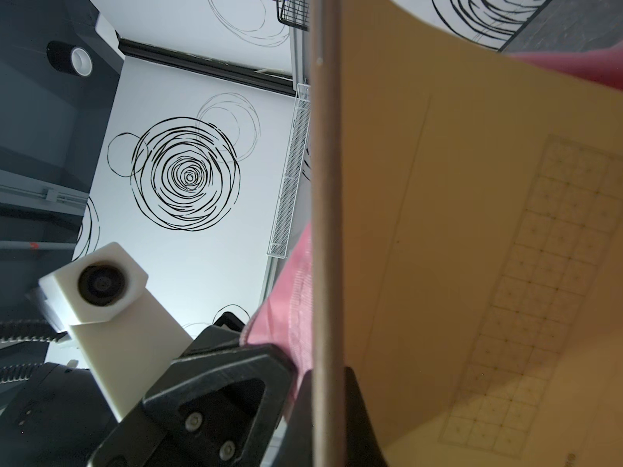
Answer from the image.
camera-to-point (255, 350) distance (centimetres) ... 10.9
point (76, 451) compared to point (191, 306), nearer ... point (76, 451)
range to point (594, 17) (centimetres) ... 30.2
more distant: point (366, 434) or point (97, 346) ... point (97, 346)
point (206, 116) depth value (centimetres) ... 80.6
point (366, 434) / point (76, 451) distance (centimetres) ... 19.7
